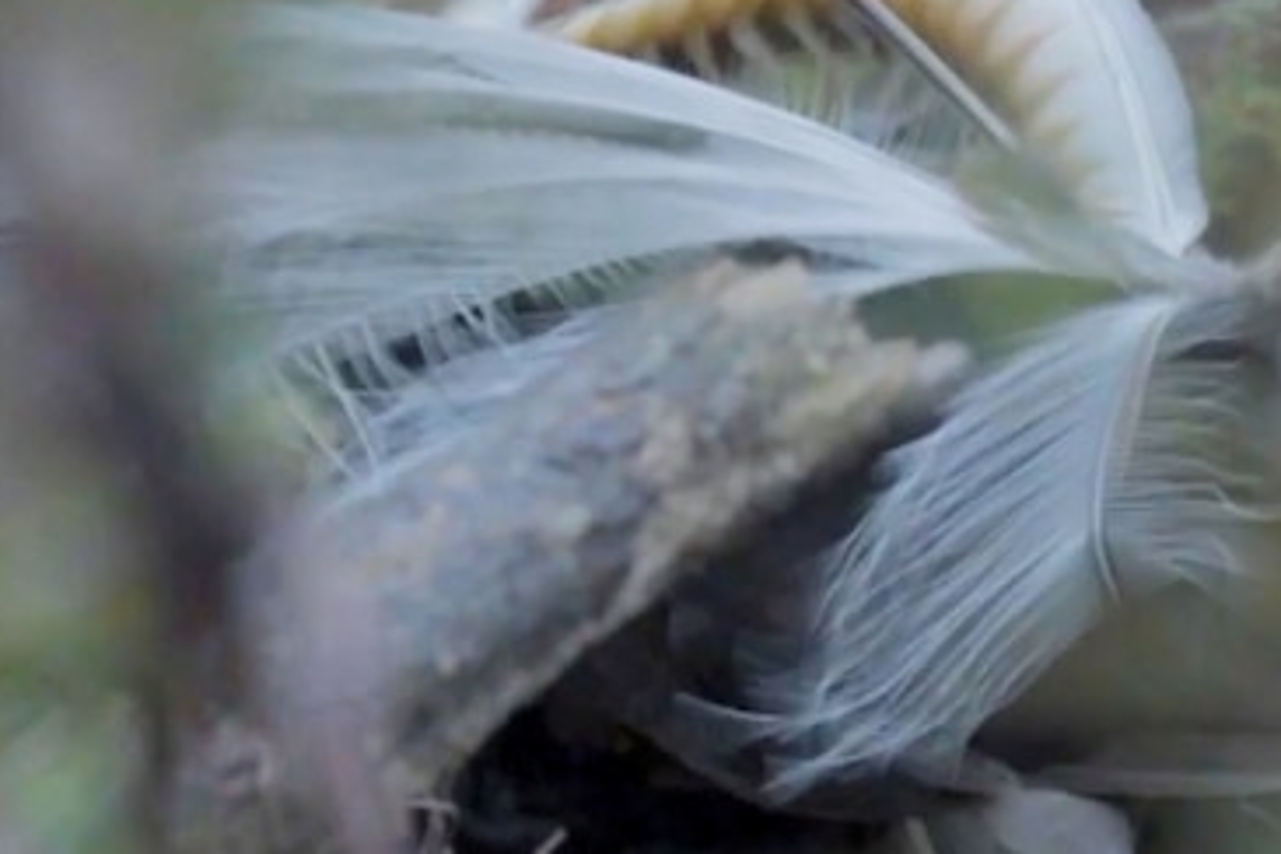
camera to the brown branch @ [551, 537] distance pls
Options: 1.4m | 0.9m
1.4m

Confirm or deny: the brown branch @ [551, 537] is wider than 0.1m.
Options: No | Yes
No

